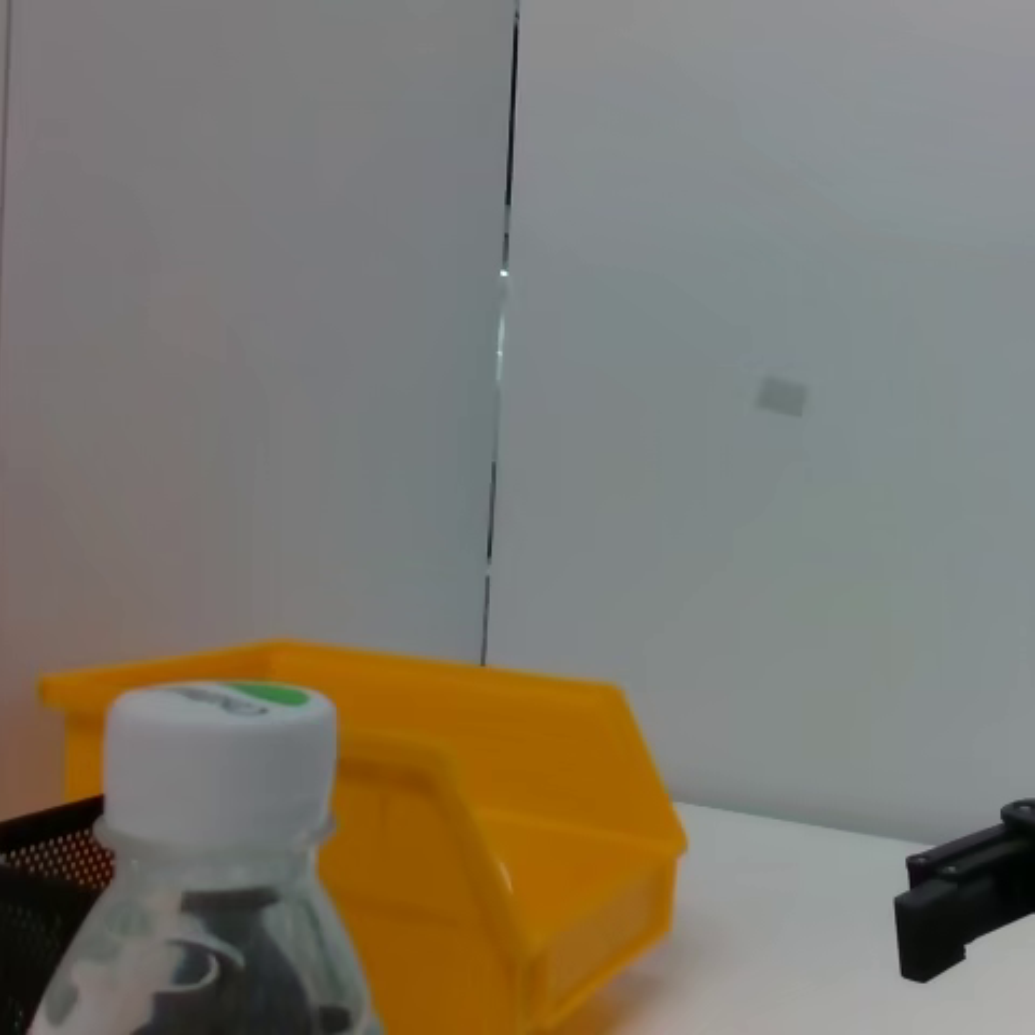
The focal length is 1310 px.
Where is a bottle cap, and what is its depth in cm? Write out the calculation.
Pixel: (214, 764)
Edges: (104, 765), (335, 765)
Span in the image = 335 - 104 = 231 px
Actual span ~ 3.1 cm
Depth = focal length * actual span / span in the image = 1310 * 3.1 / 231 = 17.6 cm
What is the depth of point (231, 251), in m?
0.645
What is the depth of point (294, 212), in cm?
68.6
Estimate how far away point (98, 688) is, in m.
0.493
